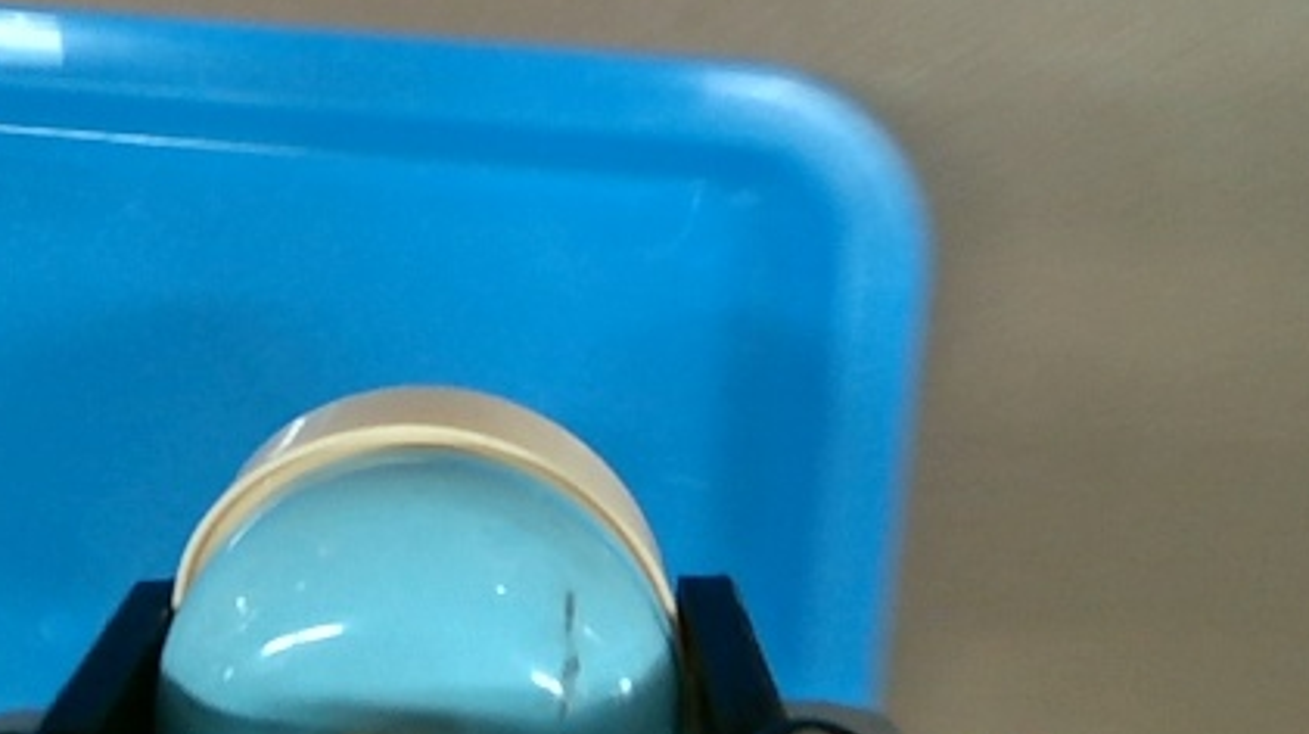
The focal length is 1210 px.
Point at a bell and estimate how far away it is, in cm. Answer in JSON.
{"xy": [418, 670], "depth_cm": 11.8}
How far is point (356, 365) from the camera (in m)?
0.251
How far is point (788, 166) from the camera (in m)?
0.219
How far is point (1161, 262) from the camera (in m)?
0.247
